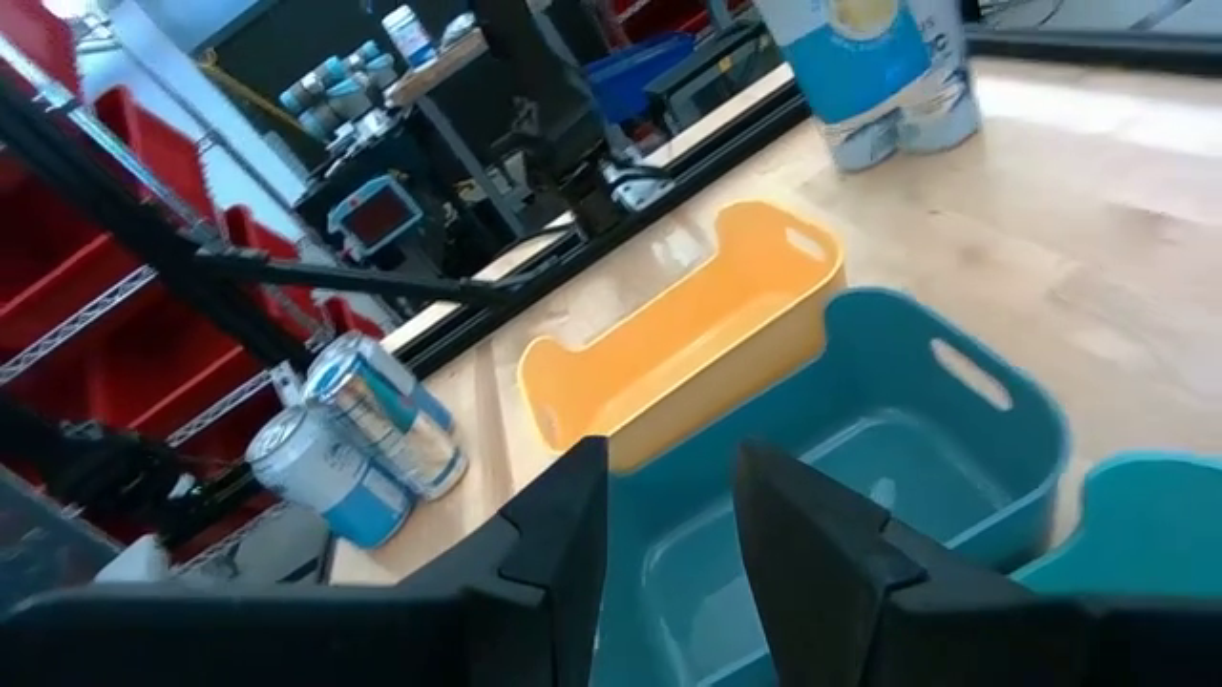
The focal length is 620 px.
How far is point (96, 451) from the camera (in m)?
0.66
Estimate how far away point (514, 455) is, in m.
0.50
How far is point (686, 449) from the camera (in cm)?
33.5
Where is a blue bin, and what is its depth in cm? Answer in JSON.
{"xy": [951, 455], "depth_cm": 29.8}
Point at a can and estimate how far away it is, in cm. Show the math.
Pixel: (308, 460)
Endpoints: (268, 424), (389, 537)
Size in the image = √((389 - 268)² + (537 - 424)²) = 166 px
Physical size ≈ 12.8 cm
Depth = focal length · physical size / size in the image = 620 · 12.8 / 166 = 47.8 cm
